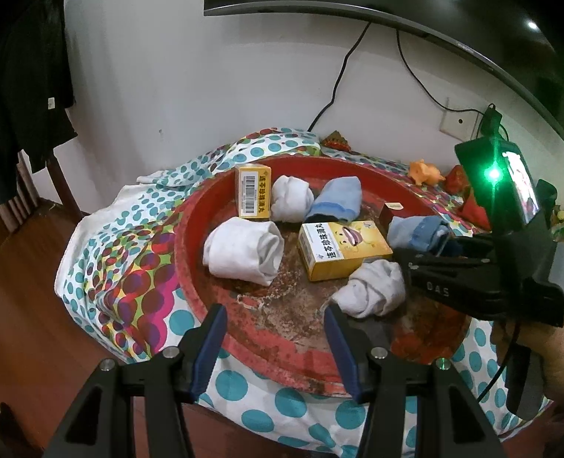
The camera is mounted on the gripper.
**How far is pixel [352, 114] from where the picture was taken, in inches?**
roughly 17.5 in

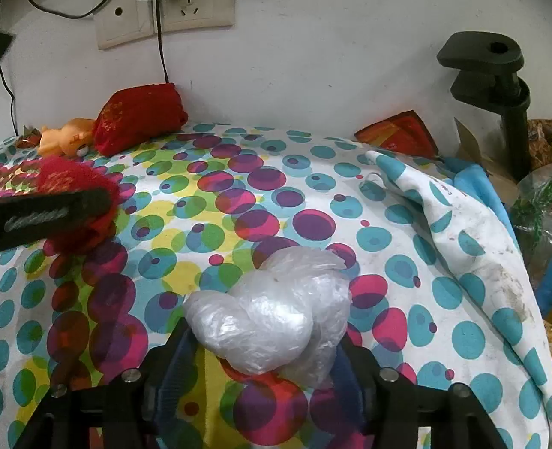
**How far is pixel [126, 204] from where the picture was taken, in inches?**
roughly 7.3 in

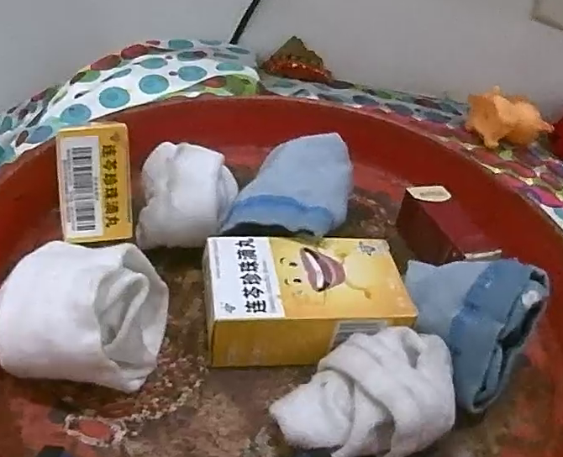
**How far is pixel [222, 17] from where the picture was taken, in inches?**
roughly 19.8 in

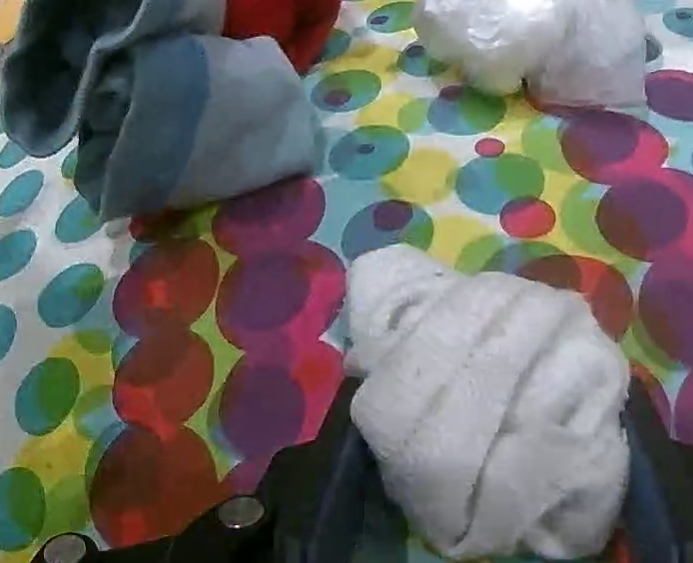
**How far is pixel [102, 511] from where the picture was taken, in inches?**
roughly 5.4 in

